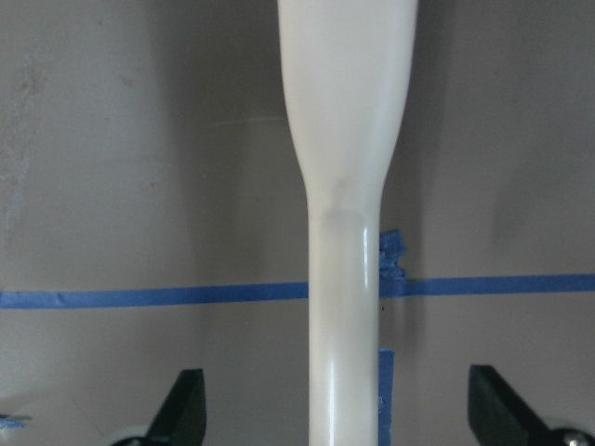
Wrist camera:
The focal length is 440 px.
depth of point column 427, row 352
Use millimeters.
230mm

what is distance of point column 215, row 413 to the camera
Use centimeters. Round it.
25cm

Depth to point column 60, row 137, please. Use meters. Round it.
0.20m

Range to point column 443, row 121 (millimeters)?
190mm

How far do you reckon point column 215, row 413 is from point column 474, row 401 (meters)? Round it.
0.16m

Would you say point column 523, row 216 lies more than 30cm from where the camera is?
No

